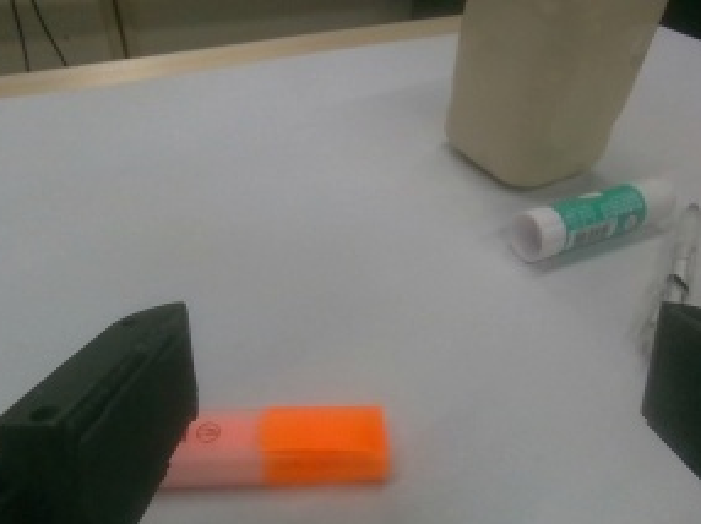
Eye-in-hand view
Looking at the picture, what's the actual width of the glue stick near (587, 219)? (Unit: m) Format: JSON
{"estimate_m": 0.025}
Not the pixel distance, the real one: how far is the pen near (687, 226) from the orange highlighter near (280, 446)? (Unit: m) Format: JSON
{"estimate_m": 0.254}
Does the orange highlighter or the pen near (687, 226) sit farther from the camera? Format: JSON
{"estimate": "pen"}
